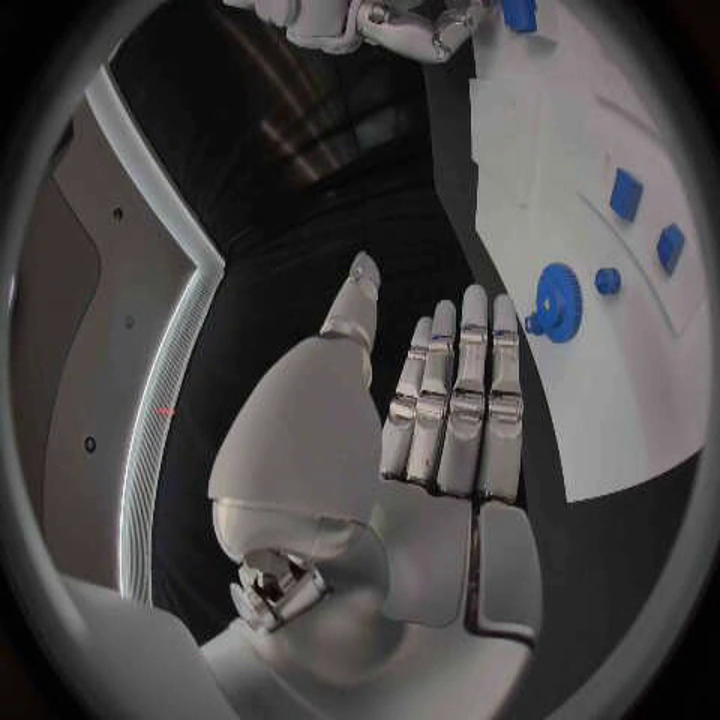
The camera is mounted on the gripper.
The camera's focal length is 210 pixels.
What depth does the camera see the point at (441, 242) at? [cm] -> 90.2
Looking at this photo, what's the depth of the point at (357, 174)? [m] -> 1.090
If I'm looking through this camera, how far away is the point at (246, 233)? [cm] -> 140.0
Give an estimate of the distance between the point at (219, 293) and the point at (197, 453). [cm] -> 108.0
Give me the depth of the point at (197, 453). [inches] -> 35.6
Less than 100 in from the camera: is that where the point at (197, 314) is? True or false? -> true
